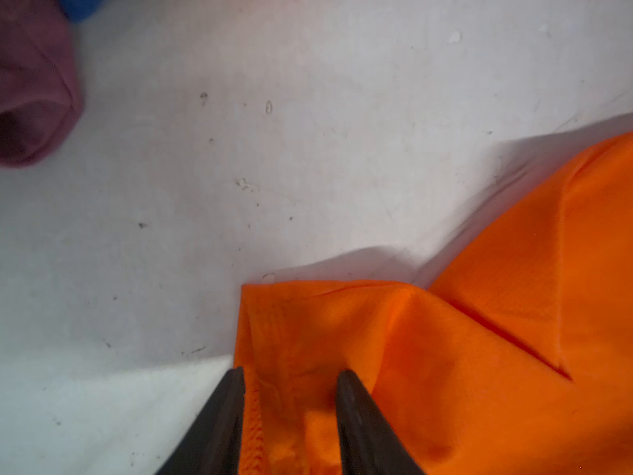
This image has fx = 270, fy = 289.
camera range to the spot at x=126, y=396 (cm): 10
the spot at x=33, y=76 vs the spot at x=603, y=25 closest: spot at x=33, y=76
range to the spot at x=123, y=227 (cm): 9
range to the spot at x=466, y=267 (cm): 10
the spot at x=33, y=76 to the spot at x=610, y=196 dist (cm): 19
